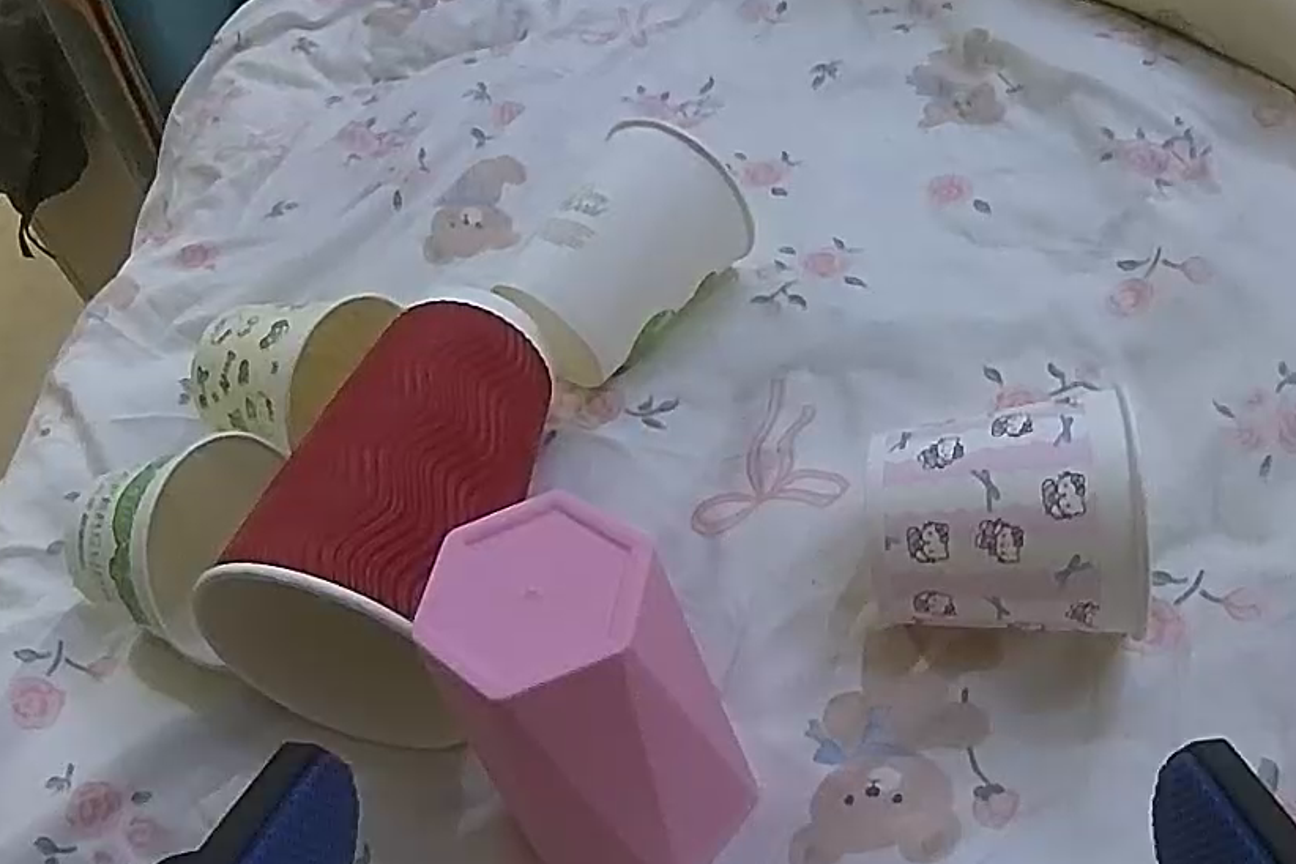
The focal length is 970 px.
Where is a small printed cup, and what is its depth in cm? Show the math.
Location: (656, 212)
Edge pixels: (571, 193), (677, 310)
Size in pixels = sqrt((677 - 571)**2 + (310 - 193)**2) = 158 px
True size ~ 5.5 cm
Distance = focal length * true size / size in pixels = 970 * 5.5 / 158 = 33.8 cm
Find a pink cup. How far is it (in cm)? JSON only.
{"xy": [552, 633], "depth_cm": 18.2}
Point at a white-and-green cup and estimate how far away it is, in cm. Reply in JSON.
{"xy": [148, 525], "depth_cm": 23.8}
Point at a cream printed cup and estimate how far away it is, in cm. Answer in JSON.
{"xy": [271, 361], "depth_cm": 28.9}
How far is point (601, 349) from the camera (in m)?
0.320
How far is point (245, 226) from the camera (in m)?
0.432
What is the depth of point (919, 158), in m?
0.413
